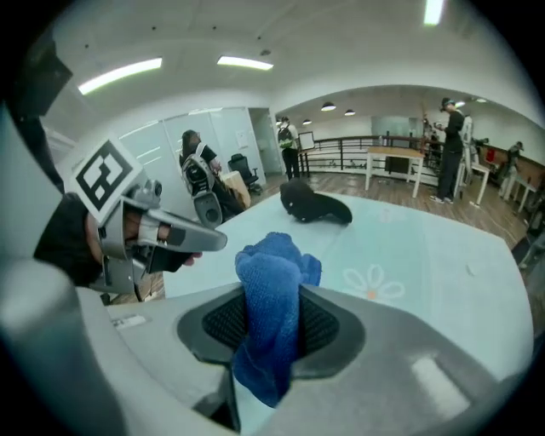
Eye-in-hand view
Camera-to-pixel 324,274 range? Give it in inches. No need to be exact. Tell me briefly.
The depth of pixel 324,274 is 10 inches.

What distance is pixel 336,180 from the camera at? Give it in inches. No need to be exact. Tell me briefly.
Pixel 336,180 appears at a camera distance of 112 inches.

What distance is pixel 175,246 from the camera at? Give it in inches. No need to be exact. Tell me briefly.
The estimated depth of pixel 175,246 from the camera is 5 inches.

